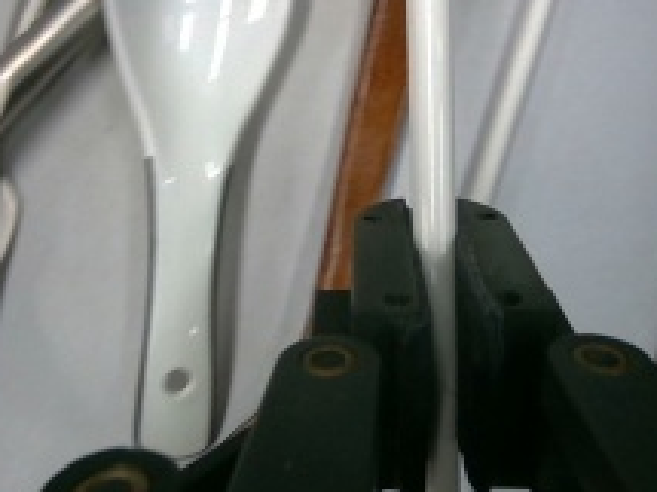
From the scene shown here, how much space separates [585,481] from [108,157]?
0.138 m

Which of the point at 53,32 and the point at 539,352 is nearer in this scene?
the point at 539,352

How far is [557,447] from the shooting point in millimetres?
71

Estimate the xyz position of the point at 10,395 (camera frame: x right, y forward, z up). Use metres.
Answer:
(-0.075, 0.164, -0.035)

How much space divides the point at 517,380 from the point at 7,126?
0.135m

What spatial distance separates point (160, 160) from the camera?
0.151m

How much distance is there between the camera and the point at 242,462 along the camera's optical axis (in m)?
0.059

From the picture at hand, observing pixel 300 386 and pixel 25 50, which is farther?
pixel 25 50

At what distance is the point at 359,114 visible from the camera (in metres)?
0.157

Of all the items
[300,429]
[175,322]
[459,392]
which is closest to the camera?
[300,429]

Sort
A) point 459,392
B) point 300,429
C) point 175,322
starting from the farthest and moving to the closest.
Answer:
point 175,322, point 459,392, point 300,429

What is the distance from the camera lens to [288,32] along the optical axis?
0.165 metres

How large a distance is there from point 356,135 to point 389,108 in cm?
1.0

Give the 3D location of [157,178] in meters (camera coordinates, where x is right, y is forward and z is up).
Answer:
(-0.038, 0.150, 0.015)

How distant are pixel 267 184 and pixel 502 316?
0.316 feet

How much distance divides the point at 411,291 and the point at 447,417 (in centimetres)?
2.0

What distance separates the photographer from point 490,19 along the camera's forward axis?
0.534 feet

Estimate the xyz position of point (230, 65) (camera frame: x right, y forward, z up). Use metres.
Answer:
(-0.023, 0.155, 0.042)

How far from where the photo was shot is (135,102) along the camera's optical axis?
0.496 ft

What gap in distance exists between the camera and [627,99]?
0.527 feet

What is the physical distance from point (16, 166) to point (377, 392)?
0.132 m

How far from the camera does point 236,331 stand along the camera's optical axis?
162mm

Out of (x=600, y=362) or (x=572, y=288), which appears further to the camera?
(x=572, y=288)
